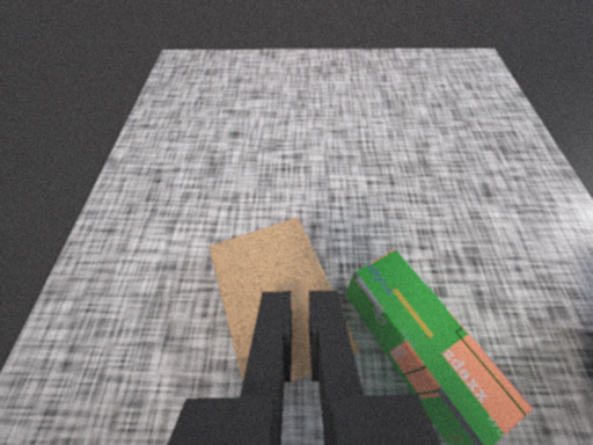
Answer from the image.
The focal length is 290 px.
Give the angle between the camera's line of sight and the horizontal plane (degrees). 57 deg.
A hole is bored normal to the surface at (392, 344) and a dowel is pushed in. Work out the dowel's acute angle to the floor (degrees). 0 deg.
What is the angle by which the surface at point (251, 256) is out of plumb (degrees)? 90 deg.
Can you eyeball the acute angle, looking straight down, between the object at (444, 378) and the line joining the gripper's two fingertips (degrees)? 61 deg.
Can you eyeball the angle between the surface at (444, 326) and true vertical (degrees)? 90 deg.
